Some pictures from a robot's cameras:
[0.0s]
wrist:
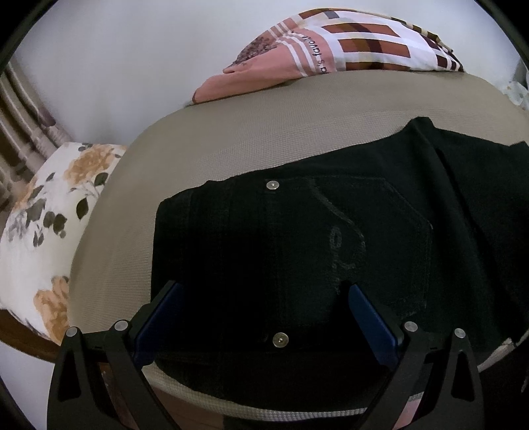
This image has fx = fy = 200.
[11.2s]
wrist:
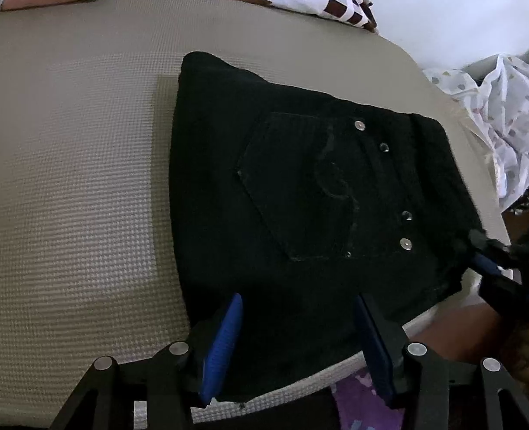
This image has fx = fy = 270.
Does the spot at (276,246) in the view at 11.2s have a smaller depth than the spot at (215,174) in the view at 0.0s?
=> yes
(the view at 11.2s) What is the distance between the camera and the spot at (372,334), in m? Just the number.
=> 0.079
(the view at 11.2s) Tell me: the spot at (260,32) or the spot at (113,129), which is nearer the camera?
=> spot at (113,129)
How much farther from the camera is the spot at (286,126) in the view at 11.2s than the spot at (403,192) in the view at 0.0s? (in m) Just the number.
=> 0.049
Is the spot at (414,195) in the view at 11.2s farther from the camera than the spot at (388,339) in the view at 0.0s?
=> yes
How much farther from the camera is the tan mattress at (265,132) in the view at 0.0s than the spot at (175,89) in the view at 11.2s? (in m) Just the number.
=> 0.051
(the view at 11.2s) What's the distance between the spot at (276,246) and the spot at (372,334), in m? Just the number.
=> 0.086
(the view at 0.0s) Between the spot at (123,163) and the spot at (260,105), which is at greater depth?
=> spot at (123,163)
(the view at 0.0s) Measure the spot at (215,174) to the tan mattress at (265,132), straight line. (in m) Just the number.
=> 0.092
